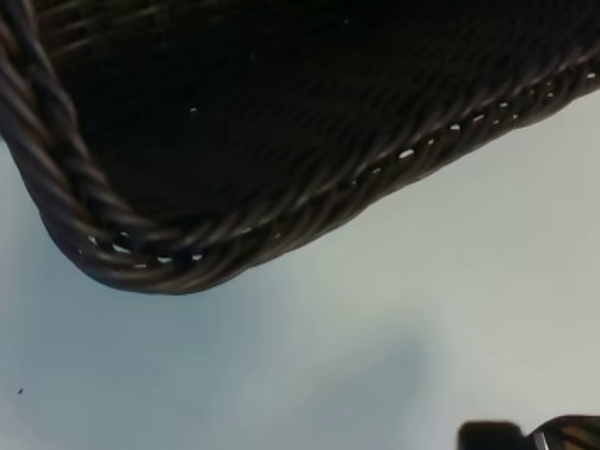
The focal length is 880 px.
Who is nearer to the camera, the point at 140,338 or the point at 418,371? The point at 140,338
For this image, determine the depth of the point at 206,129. Approximately 26.7 centimeters
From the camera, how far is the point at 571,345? Approximately 43.7 centimeters
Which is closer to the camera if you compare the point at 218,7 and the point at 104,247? The point at 104,247
